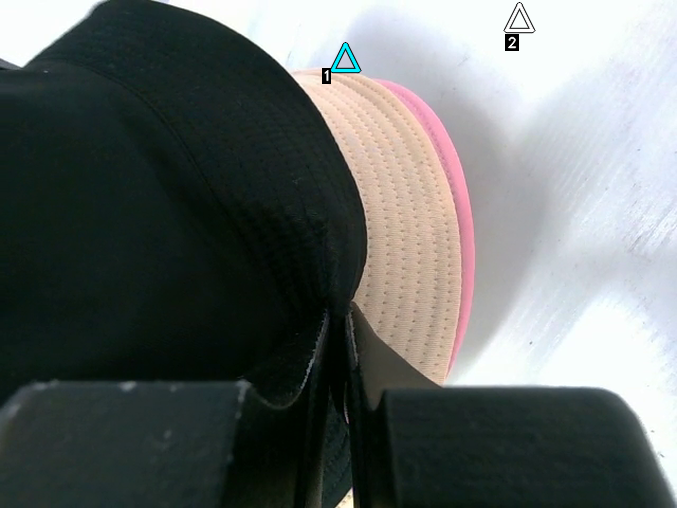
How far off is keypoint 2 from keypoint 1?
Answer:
around 13.2 cm
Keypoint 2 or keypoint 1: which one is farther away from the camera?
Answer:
keypoint 1
